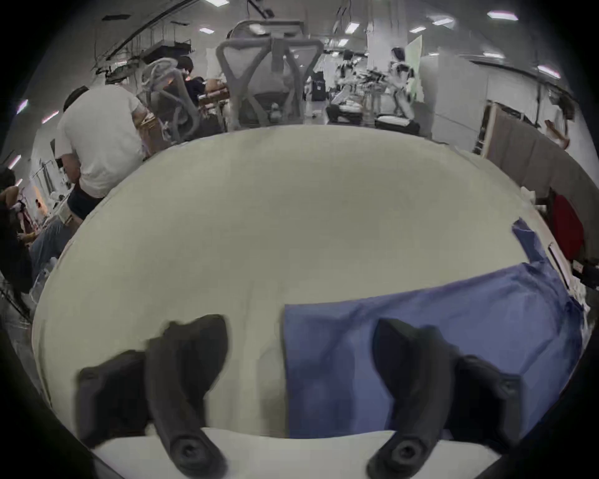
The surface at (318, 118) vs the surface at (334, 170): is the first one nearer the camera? No.
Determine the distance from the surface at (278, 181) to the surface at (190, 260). 0.197 metres or so.
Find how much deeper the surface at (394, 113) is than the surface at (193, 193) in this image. Looks like 1.882 metres.
